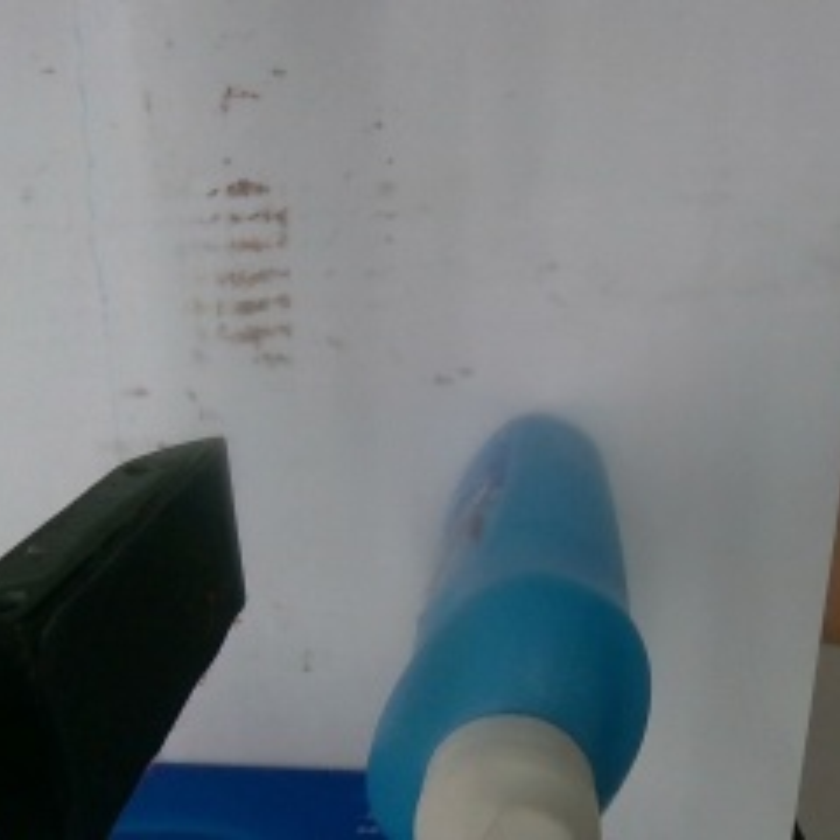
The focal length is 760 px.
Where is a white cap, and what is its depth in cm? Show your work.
Pixel: (509, 778)
Edges: (425, 777), (593, 777)
Span in the image = 593 - 425 = 168 px
True span ≈ 2.8 cm
Depth = focal length · true span / span in the image = 760 · 2.8 / 168 = 12.7 cm
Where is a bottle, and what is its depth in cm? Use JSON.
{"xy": [509, 733], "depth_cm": 12.6}
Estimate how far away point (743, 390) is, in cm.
28.9
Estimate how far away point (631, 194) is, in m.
0.274
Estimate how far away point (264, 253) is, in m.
0.285
